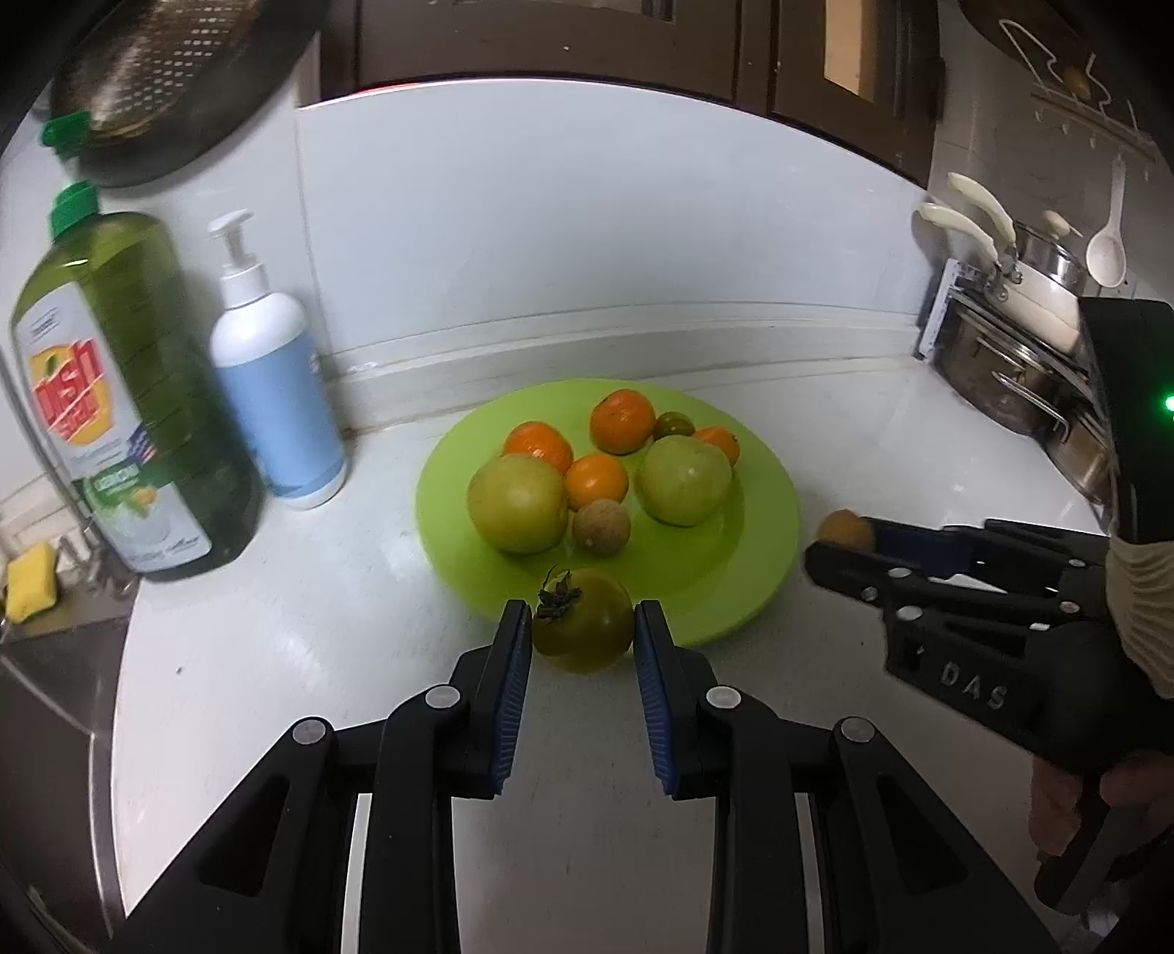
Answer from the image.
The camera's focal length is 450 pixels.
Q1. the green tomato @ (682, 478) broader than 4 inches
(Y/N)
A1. N

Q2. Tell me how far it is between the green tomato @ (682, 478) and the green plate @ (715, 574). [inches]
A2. 2.0 inches

